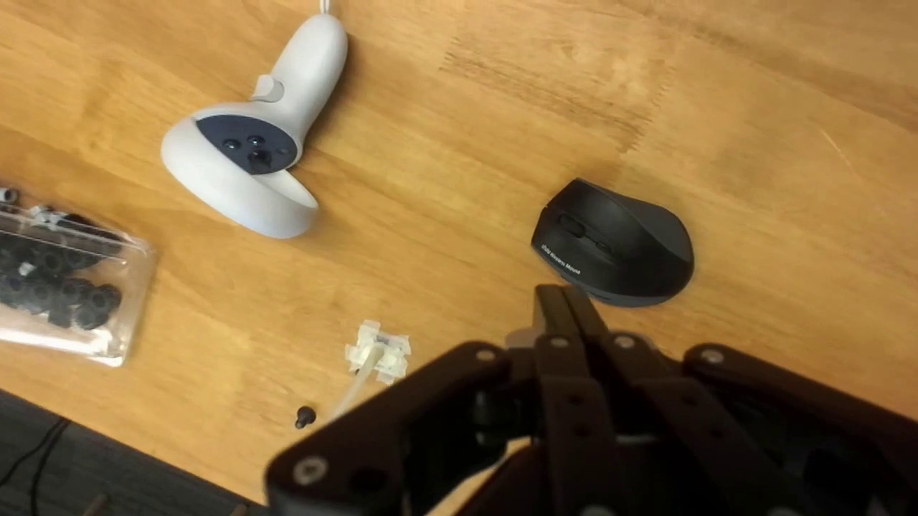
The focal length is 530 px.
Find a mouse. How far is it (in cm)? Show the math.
Pixel: (614, 247)
Edge pixels: (538, 222), (692, 275)
Apparent span = √((692 - 538)² + (275 - 222)²) = 163 px
Actual span ≈ 10.2 cm
Distance from the camera = focal length · actual span / apparent span = 530 · 10.2 / 163 = 33.2 cm
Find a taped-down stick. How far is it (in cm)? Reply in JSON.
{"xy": [363, 373], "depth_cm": 36.5}
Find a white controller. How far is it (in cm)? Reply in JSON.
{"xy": [251, 139], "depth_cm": 32.5}
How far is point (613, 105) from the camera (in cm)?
33.0
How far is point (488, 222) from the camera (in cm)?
36.0
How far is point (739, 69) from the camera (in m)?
0.317
